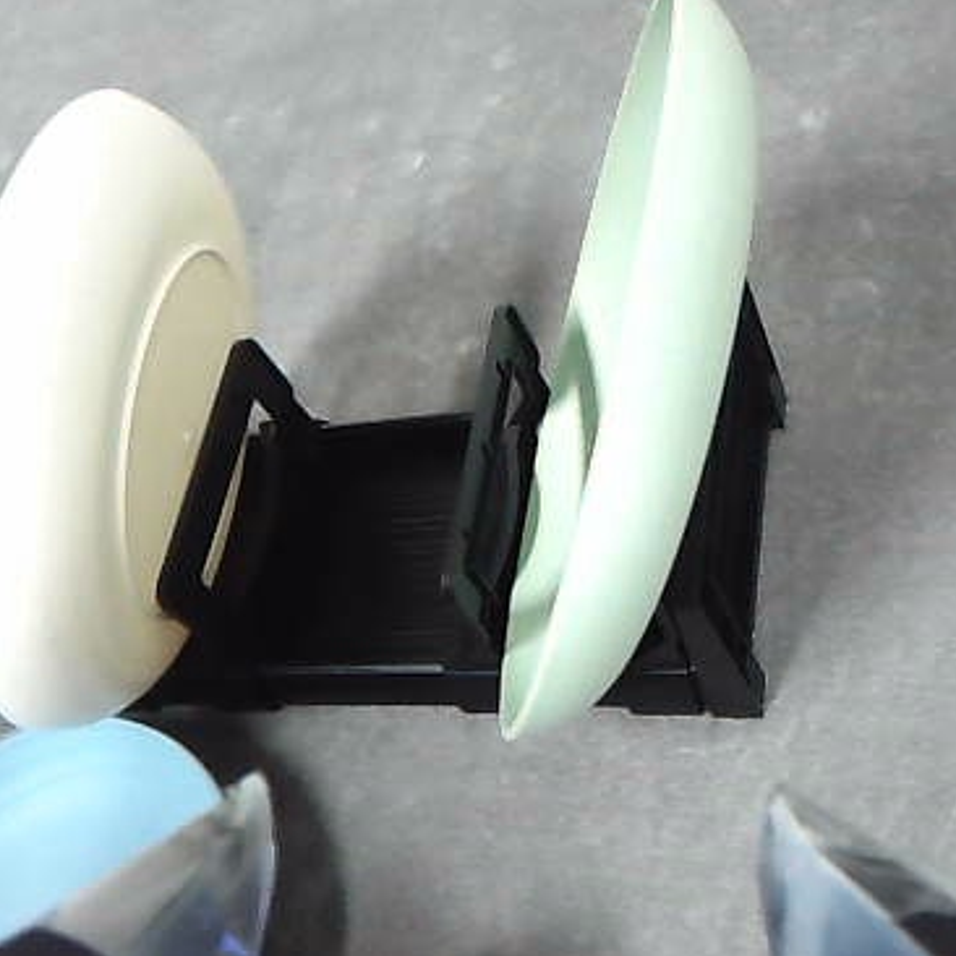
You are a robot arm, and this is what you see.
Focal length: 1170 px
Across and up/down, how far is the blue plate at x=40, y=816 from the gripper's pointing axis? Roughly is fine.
Shift 18 centimetres to the left and 16 centimetres down.
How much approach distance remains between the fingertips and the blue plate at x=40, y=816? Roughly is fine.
Around 26 centimetres forward.
